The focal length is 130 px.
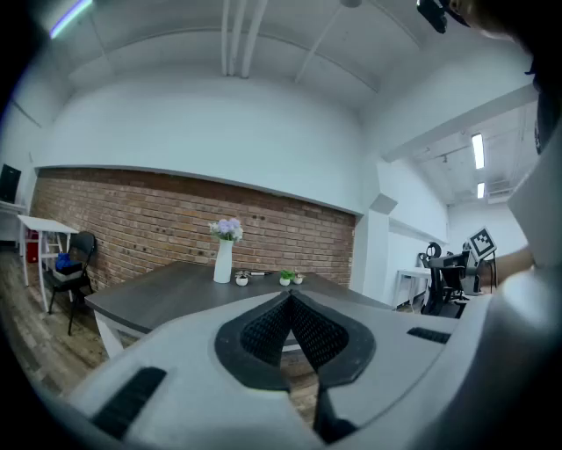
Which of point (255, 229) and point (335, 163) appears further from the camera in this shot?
point (335, 163)

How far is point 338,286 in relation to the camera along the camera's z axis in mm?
830

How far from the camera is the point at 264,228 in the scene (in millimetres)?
1100

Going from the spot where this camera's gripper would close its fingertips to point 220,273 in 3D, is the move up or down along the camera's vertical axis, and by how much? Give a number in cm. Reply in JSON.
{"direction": "down", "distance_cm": 20.5}

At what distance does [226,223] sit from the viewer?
0.618 metres

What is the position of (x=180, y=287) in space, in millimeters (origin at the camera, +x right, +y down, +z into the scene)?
(-454, 275, 463)

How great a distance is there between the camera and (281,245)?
113.3 centimetres

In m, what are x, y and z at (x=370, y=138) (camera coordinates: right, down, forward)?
(1.120, -1.131, 1.360)

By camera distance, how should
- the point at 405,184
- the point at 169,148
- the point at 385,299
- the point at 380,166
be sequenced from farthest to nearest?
the point at 405,184
the point at 385,299
the point at 380,166
the point at 169,148

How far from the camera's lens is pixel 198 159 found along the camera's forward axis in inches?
33.27

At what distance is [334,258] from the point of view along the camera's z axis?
129.5cm

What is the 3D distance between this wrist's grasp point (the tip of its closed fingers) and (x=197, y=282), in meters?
0.683

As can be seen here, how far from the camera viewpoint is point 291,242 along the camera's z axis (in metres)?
1.163

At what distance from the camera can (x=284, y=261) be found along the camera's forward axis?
1.129 meters

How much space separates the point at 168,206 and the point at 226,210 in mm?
488

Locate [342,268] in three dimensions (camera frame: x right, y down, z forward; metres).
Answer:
(0.636, 0.467, 1.323)

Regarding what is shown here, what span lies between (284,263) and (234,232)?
61.9 centimetres

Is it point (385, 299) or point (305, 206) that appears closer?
point (305, 206)

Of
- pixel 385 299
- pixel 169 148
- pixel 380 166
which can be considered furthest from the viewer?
pixel 385 299

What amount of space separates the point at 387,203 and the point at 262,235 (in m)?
1.385

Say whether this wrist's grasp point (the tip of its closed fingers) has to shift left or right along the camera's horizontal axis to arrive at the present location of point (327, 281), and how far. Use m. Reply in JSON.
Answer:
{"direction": "right", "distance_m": 0.326}

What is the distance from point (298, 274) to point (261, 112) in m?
1.444

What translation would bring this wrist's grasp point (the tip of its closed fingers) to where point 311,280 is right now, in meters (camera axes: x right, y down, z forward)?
(0.193, 0.355, 0.811)

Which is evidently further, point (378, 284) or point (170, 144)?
point (378, 284)

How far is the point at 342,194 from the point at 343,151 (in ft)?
1.771

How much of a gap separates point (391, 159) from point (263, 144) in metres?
1.469

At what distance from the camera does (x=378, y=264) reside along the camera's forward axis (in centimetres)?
125.0
